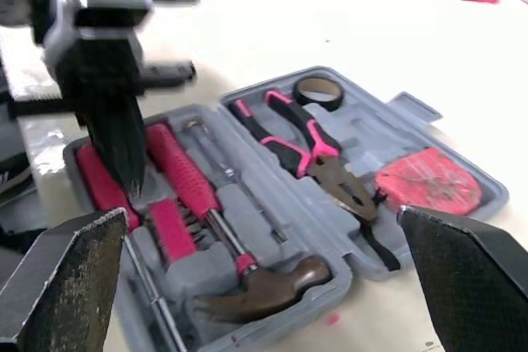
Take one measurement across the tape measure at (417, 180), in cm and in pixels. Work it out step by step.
True span ≈ 6.5 cm
Endpoints: (375, 178), (478, 183)
Span in pixels = √((478 − 375)² + (183 − 178)²) = 103 px
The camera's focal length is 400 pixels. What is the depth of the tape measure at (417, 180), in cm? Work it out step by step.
Distance from the camera = focal length × true span ÷ span in pixels = 400 × 6.5 ÷ 103 = 25.2 cm
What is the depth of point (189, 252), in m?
0.224
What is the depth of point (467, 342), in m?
0.074
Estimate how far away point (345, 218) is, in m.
0.239
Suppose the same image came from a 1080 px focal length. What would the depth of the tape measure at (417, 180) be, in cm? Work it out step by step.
Distance from the camera = focal length × true span ÷ span in pixels = 1080 × 6.5 ÷ 103 = 68.2 cm
